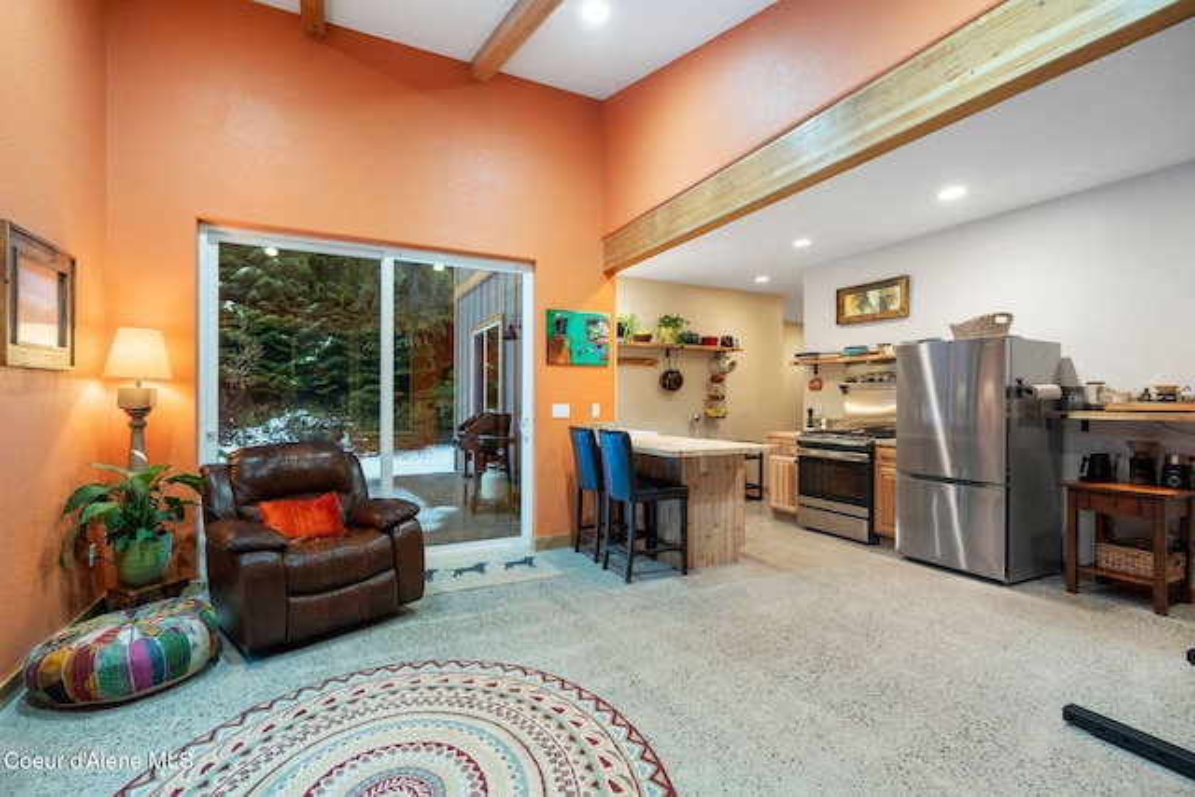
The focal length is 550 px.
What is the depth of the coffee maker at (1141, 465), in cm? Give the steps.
Opposite edges: (1143, 440), (1143, 484)
Actual span ≈ 27.6 cm
Span in pixels = 484 - 440 = 44 px
Depth = focal length · actual span / span in pixels = 550 · 27.6 / 44 = 345.0 cm
